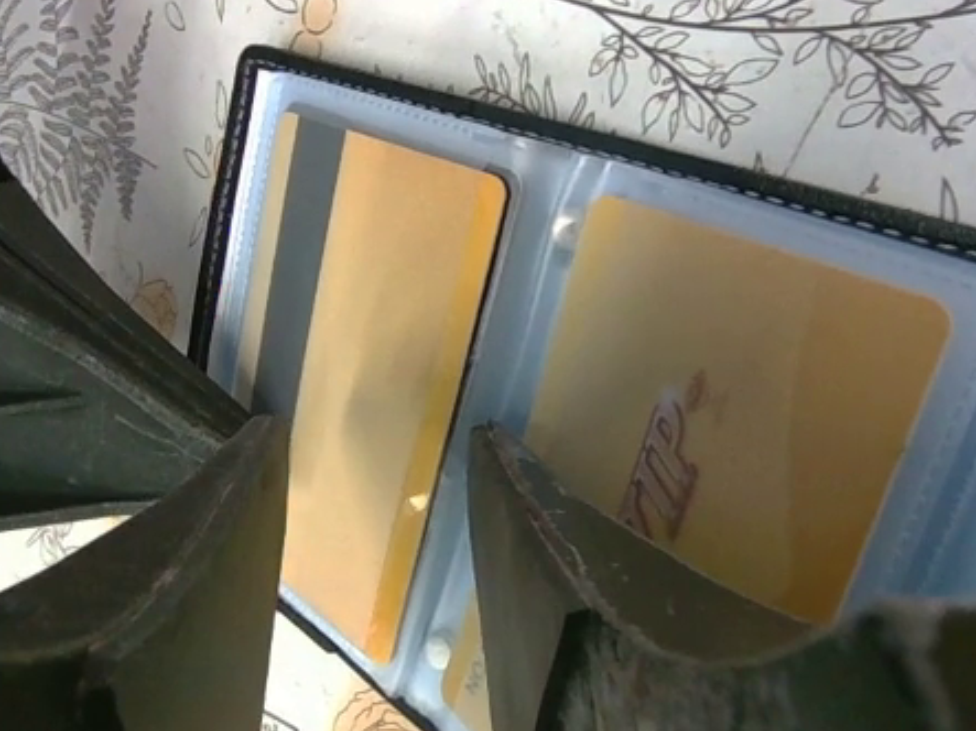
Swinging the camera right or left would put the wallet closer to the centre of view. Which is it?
right
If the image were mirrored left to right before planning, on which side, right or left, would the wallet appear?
left
